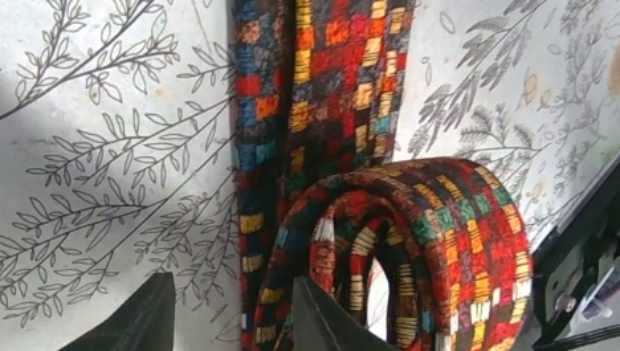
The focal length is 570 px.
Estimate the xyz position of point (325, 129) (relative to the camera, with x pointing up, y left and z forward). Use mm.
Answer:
(14, -4, 175)

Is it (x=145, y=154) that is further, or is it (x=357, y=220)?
(x=357, y=220)

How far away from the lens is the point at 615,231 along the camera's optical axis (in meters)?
0.387

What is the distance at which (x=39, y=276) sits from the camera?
0.134 meters

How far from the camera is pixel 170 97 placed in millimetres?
146

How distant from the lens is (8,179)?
12.2 centimetres

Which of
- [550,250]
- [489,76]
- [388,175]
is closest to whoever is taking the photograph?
[388,175]

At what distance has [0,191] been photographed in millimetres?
121

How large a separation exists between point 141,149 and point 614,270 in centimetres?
40.3

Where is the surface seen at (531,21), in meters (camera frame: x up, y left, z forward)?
(0.066, -0.095, 0.263)

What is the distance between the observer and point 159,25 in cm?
13.8

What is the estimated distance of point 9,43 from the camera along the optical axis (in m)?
0.115

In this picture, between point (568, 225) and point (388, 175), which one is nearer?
point (388, 175)

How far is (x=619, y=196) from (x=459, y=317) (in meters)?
0.275

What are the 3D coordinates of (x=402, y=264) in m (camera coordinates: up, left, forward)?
(-0.025, -0.025, 0.160)

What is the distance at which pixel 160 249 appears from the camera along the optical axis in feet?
0.518

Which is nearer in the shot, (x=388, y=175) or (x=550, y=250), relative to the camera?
(x=388, y=175)

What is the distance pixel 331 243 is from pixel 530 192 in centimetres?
18.7

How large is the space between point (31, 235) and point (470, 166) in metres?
0.129

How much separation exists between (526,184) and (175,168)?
0.218 meters

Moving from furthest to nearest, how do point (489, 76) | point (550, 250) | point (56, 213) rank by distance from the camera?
point (550, 250) > point (489, 76) > point (56, 213)

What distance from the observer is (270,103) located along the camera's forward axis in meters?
0.163

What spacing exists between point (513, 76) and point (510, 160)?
0.045m
